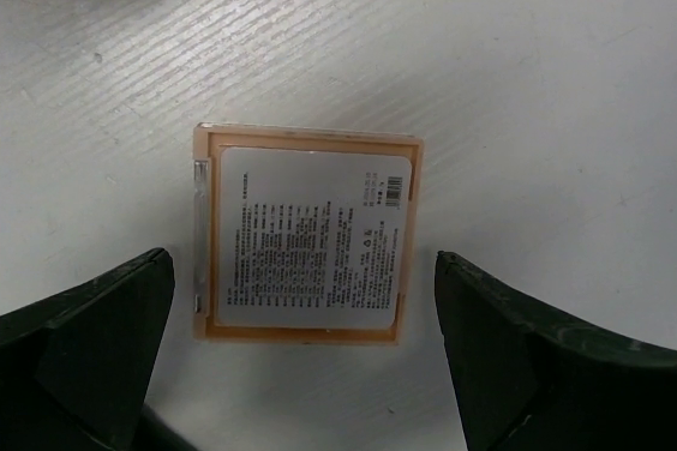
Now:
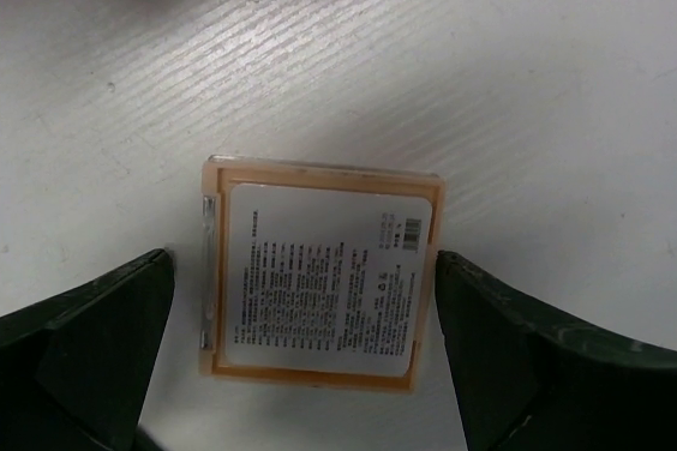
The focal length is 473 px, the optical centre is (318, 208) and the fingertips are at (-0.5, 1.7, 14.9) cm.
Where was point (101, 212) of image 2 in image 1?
[90, 183]
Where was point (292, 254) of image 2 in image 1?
[282, 215]
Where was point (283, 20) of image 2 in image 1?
out of view
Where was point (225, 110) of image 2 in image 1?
[211, 79]
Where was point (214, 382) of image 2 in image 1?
[208, 345]
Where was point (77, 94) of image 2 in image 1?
[63, 65]
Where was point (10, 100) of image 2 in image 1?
out of view
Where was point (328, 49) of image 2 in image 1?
[309, 19]
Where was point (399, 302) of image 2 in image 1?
[383, 257]
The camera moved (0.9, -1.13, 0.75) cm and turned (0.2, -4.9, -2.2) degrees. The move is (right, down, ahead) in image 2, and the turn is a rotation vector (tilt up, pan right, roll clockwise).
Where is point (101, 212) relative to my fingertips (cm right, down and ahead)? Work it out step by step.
Same point in image 1: (90, 183)
Lens distortion: small
Without the rotation = (90, 183) rotated by (-0.2, 4.9, 2.2) degrees = (139, 178)
Disparity in x = 139 - 101 = 38 px
Pixels from centre = 139 - 318 = -179 px
Depth = (focal length × move right - pixels from centre × move ahead) / disparity = (473 × 0.9 - (-179) × 0.75) / 38 = (425.7 - (-134.25)) / 38 = 559.95 / 38 = 14.7 cm
Right of the camera = (x - centre x) × depth / focal length = (101 - 318) × 14.7 / 473 = -6.7 cm
Down from the camera = (y - centre y) × depth / focal length = (212 - 208) × 14.7 / 473 = 0.1 cm
From the fingertips = (right, down, depth) - fingertips = (-6.7, 0.1, 14.7) - (-0.5, 1.7, 14.9) = (-6.2, -1.6, -0.2) cm
Between the fingers? no
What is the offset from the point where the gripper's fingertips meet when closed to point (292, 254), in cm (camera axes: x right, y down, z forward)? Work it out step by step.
Same point in image 1: (282, 215)
Lens distortion: small
Without the rotation = (282, 215) rotated by (-0.2, 4.9, 2.2) degrees = (322, 216)
Disparity in y = 216 - 254 = -38 px
Pixels from centre = 216 - 208 = 8 px
Depth = (focal length × move down - pixels from centre × move ahead) / disparity = (473 × (-1.13) - 8 × 0.75) / (-38) = (-534.49 - 6) / (-38) = -540.49 / (-38) = 14.2 cm
Right of the camera = (x - centre x) × depth / focal length = (292 - 318) × 14.2 / 473 = -0.8 cm
Down from the camera = (y - centre y) × depth / focal length = (254 - 208) × 14.2 / 473 = 1.4 cm
From the fingertips = (right, down, depth) - fingertips = (-0.8, 1.4, 14.2) - (-0.5, 1.7, 14.9) = (-0.3, -0.3, -0.7) cm
Between the fingers? yes
